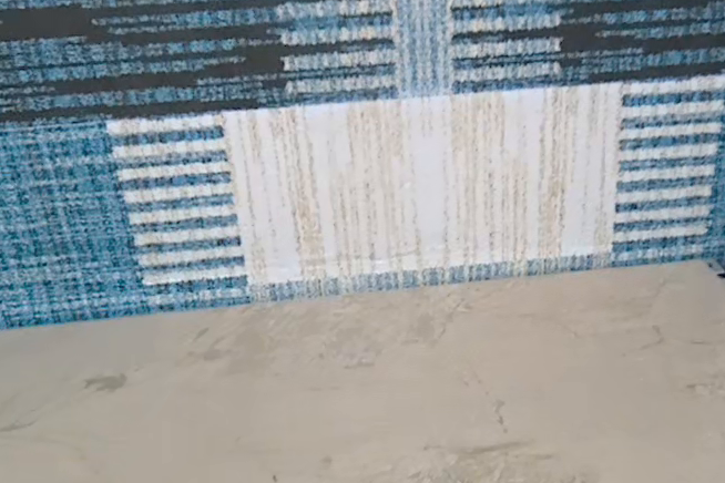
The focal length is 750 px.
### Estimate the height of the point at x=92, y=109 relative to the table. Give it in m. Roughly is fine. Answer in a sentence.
Relative to the table, the height of the point at x=92, y=109 is 0.11 m.

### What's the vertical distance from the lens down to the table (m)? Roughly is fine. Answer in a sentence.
The camera is 0.22 m above the table.

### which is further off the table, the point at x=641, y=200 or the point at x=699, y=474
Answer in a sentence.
Of the point at x=641, y=200 and the point at x=699, y=474, the point at x=641, y=200 is higher.

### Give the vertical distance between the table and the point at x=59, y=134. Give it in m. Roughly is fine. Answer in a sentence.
Relative to the table, the height of the point at x=59, y=134 is 0.10 m.

